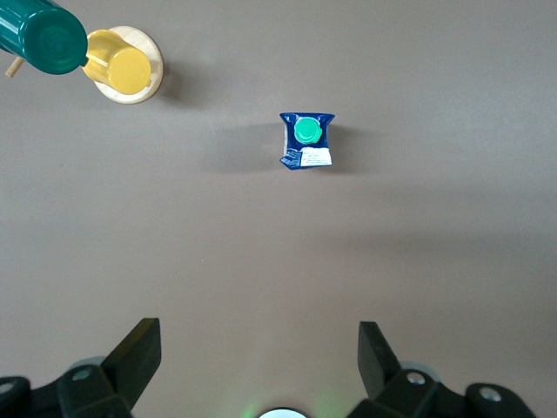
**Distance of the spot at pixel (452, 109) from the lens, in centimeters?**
roughly 59.4cm

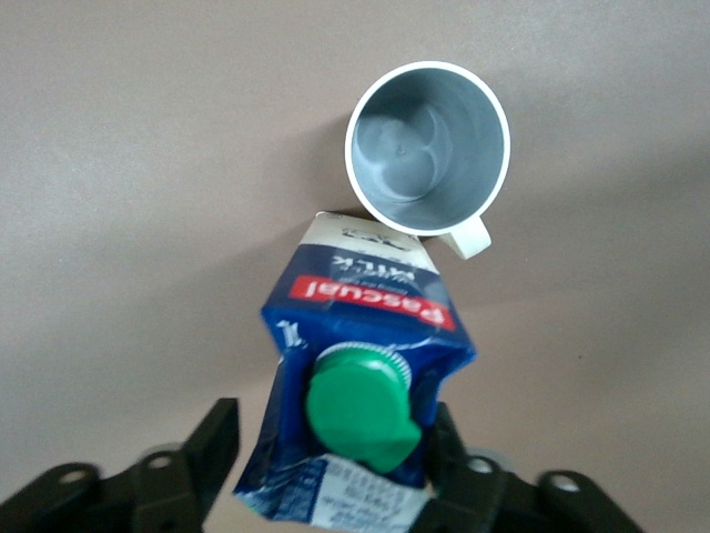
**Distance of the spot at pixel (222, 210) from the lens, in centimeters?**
roughly 30.7cm

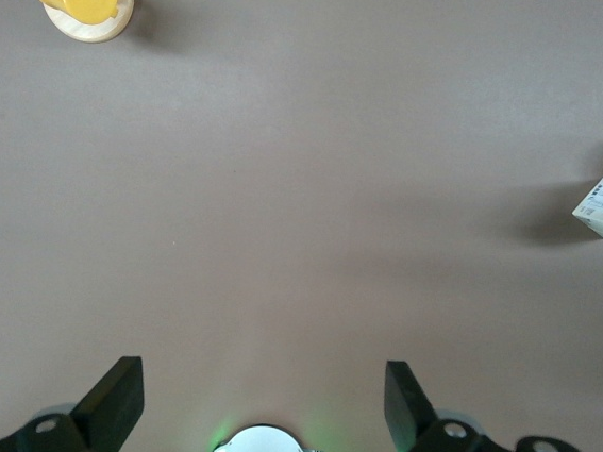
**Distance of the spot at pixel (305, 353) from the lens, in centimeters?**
roughly 71.2cm

